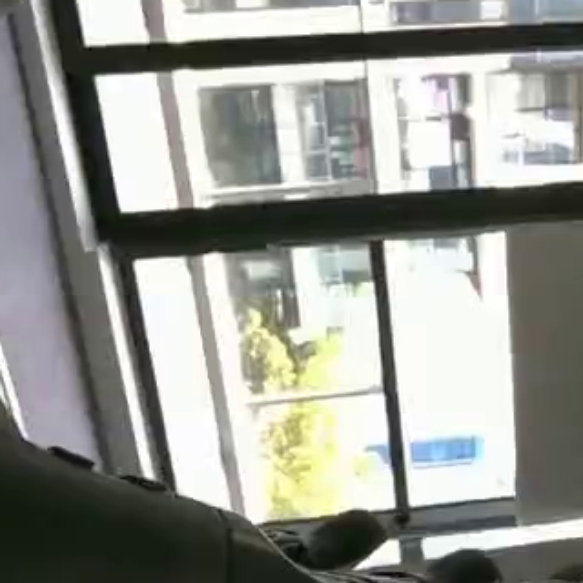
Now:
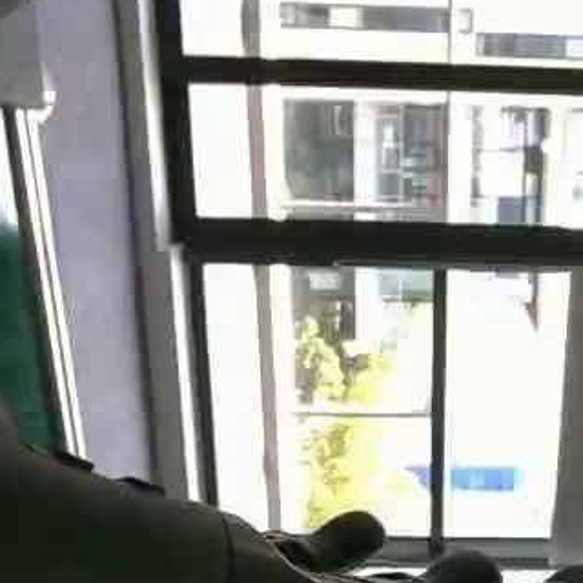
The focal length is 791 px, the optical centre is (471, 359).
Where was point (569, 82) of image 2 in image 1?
[487, 45]
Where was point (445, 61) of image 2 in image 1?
[358, 32]
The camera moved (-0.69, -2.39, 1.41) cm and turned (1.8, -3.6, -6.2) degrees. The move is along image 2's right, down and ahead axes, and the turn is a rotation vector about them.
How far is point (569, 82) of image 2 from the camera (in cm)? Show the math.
Match in image 1: (487, 45)
Lens distortion: small
Corrected for the turn = (487, 45) rotated by (-1.8, 3.6, 6.2) degrees = (569, 78)
Shift in y = 78 - 82 = -4 px, too small to triangulate
Depth by eye ≈ 257.9 cm
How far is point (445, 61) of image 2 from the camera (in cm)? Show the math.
Match in image 1: (358, 32)
Lens distortion: small
Corrected for the turn = (358, 32) rotated by (-1.8, 3.6, 6.2) degrees = (443, 55)
Shift in y = 55 - 61 = -6 px, too small to triangulate
Depth by eye ≈ 256.5 cm
